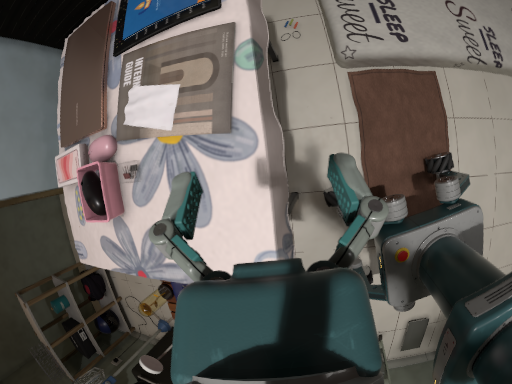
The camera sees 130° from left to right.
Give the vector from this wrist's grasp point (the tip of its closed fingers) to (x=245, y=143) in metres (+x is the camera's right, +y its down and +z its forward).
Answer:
(-0.020, -0.064, 0.223)

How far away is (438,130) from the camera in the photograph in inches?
31.55

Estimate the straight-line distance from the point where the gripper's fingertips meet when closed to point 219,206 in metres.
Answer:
0.263

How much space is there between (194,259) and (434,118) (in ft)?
3.907

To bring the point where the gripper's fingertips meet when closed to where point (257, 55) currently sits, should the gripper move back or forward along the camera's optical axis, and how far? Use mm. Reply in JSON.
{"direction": "forward", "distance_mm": 214}

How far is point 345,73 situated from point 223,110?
2.764 ft

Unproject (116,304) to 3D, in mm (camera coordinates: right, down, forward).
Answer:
(-1214, 979, 1533)

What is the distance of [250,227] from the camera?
1.190 feet

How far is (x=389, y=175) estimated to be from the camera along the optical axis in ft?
2.994

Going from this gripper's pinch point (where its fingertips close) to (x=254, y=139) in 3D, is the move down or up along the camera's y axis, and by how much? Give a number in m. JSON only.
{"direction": "up", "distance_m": 0.069}

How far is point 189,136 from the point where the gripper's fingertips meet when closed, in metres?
0.286

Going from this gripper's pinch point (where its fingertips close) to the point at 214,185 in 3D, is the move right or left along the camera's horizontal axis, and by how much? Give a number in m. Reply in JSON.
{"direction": "left", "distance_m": 0.072}

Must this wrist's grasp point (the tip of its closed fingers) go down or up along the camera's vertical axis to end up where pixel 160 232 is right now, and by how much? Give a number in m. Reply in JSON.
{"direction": "down", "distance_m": 0.028}

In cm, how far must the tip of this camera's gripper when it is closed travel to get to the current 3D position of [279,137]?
30.1

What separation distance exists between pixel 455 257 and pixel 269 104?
0.550m

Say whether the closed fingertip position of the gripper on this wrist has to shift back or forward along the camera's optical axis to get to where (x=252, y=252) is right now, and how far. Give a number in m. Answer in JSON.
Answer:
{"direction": "forward", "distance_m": 0.249}

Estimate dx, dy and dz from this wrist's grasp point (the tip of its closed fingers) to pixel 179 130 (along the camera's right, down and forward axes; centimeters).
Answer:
(-13.5, -9.5, 24.4)

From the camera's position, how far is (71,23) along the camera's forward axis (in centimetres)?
40.3

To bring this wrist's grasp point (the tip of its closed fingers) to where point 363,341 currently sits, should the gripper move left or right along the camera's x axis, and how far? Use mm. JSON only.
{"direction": "right", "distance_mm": 22}

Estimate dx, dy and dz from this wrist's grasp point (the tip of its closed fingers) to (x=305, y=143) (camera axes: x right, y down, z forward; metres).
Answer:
(0.224, -0.212, 0.885)
